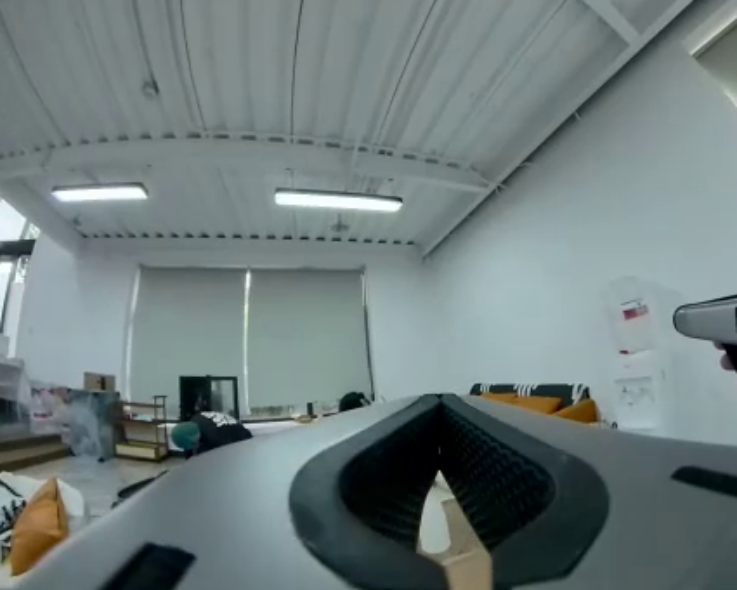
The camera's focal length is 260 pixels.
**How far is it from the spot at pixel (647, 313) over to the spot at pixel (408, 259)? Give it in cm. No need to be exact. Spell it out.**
three hundred fifty centimetres

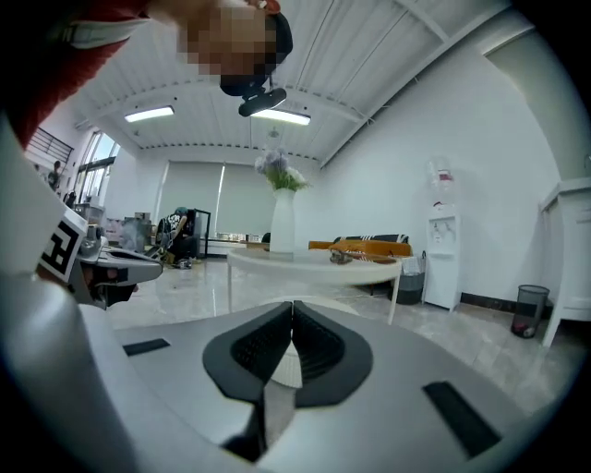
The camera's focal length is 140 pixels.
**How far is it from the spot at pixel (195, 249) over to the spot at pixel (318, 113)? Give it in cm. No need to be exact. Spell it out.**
three hundred forty-eight centimetres

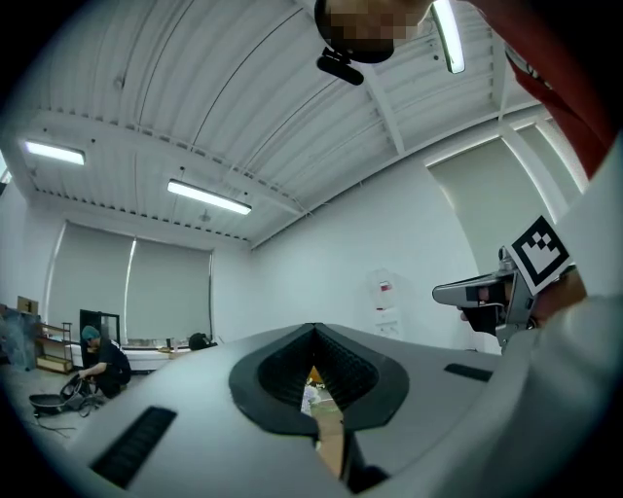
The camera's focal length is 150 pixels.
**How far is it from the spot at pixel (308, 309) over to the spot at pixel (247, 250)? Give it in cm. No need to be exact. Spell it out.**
two hundred twenty-nine centimetres

